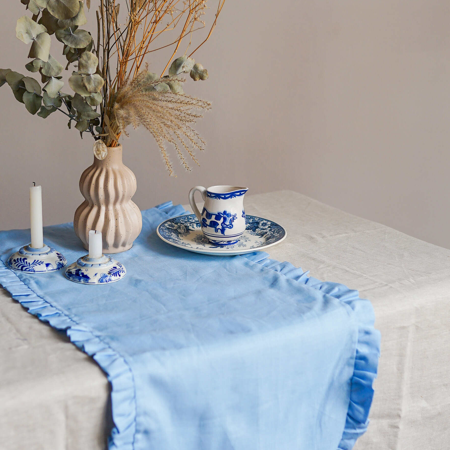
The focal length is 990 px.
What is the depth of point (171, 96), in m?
1.81
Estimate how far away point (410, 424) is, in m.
1.71
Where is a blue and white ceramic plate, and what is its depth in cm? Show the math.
Location: (201, 245)
Endpoints: (157, 234), (285, 237)
Span in pixels = √((285 - 157)² + (237 - 234)²) = 128 px
Actual span ≈ 25.1 cm
Distance from the camera = focal length × actual span / span in pixels = 990 × 25.1 / 128 = 194.1 cm
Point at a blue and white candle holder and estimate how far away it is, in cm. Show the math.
Location: (95, 270)
Endpoints: (65, 271), (125, 270)
Span in pixels = √((125 - 65)² + (271 - 270)²) = 60 px
Actual span ≈ 10.6 cm
Distance from the camera = focal length × actual span / span in pixels = 990 × 10.6 / 60 = 174.9 cm
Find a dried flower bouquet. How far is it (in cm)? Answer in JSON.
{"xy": [145, 24], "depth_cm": 182.4}
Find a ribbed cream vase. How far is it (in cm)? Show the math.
Location: (109, 203)
Endpoints: (108, 148), (110, 253)
Span in pixels = √((110 - 108)² + (253 - 148)²) = 105 px
Actual span ≈ 19.7 cm
Distance from the camera = focal length × actual span / span in pixels = 990 × 19.7 / 105 = 185.7 cm
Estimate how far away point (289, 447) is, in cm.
156.5
